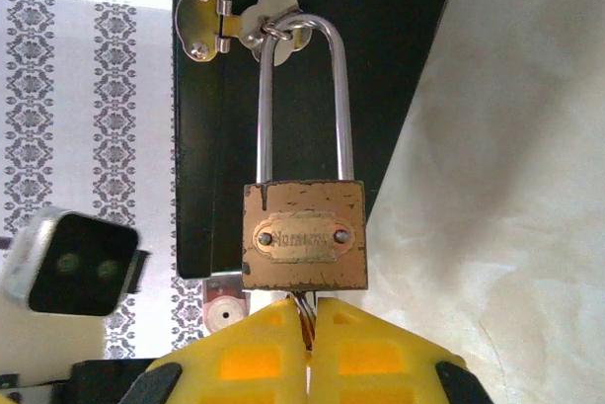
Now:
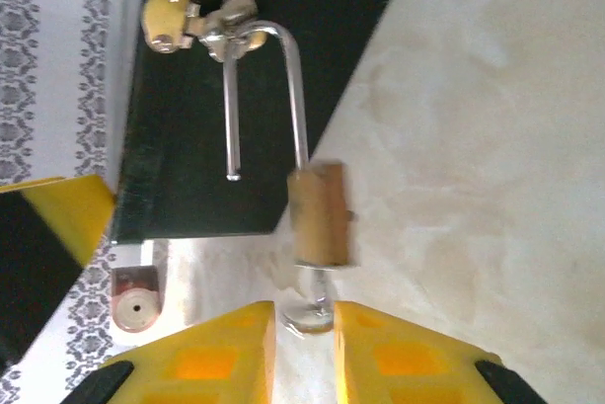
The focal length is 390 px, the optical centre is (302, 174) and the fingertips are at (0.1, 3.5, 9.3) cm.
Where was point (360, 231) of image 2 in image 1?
[417, 260]
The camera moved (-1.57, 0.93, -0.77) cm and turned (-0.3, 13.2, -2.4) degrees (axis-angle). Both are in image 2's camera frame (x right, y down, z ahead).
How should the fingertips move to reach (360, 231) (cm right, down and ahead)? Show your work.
In image 1: (417, 260)
Lens distortion: small
With the camera's turn undone = (417, 260) rotated by (0.3, -13.2, 2.4) degrees = (320, 257)
Shift in x = 320 - 360 = -40 px
Pixels from centre = 320 - 302 = 18 px
Depth = (focal length × move right - pixels from centre × move ahead) / shift = (390 × (-1.57) - 18 × (-0.77)) / (-40) = (-612.3 - (-13.86)) / (-40) = -598.44 / (-40) = 15.0 cm
Right of the camera = (x - centre x) × depth / focal length = (360 - 302) × 15.0 / 390 = 2.2 cm
Down from the camera = (y - centre y) × depth / focal length = (231 - 174) × 15.0 / 390 = 2.2 cm
From the fingertips = (right, down, depth) - fingertips = (2.2, 2.2, 15.0) - (0.1, 3.5, 9.3) = (2.1, -1.3, 5.7) cm
If I closed now, would that point be between the fingertips? no
